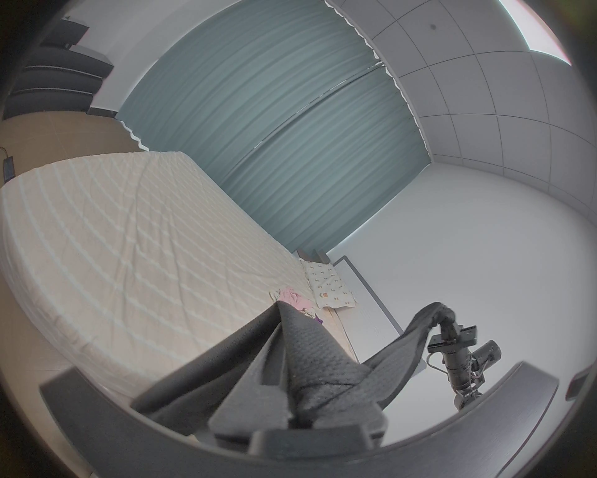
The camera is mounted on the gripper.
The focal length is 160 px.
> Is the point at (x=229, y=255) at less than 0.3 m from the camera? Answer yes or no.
no
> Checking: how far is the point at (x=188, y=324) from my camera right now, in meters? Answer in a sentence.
Measured from the camera, the point at (x=188, y=324) is 0.380 m away.
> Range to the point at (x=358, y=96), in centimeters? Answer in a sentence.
Looking through the camera, the point at (x=358, y=96) is about 145.3 cm away.
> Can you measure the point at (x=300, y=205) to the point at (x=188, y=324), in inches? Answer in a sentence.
The distance of the point at (x=300, y=205) from the point at (x=188, y=324) is about 68.8 in.
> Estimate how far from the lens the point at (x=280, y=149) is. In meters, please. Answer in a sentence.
The point at (x=280, y=149) has a depth from the camera of 1.621 m.
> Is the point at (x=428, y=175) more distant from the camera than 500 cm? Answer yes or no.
no
